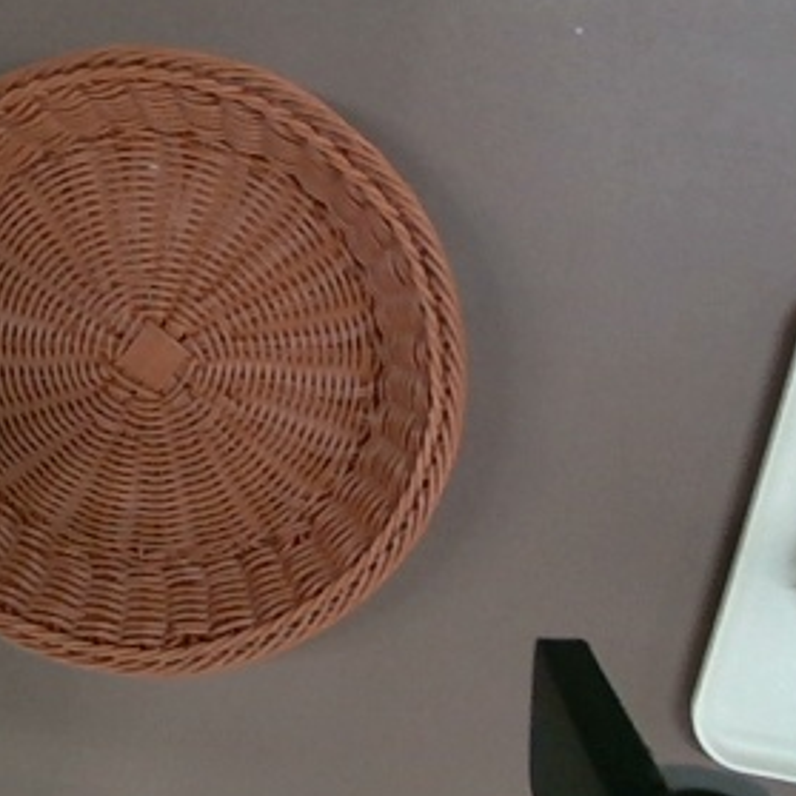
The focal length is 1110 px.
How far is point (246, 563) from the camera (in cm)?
54.9
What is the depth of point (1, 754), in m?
0.59
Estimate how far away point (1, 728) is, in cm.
59.2
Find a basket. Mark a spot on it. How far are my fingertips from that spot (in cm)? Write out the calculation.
Where the fingertips would meet: pixel (216, 654), depth ≈ 16.3 cm
Basket: pixel (149, 315), depth ≈ 53.9 cm
Forward = object depth - fingertip depth = 53.9 - 16.3 = 37.6 cm
Right of the fingertips ≈ -6.0 cm
Down from the fingertips ≈ -4.5 cm
Total distance = √(forward² + right² + down²) = √(37.6² + (-6.0)² + (-4.5)²) = 38.3 cm
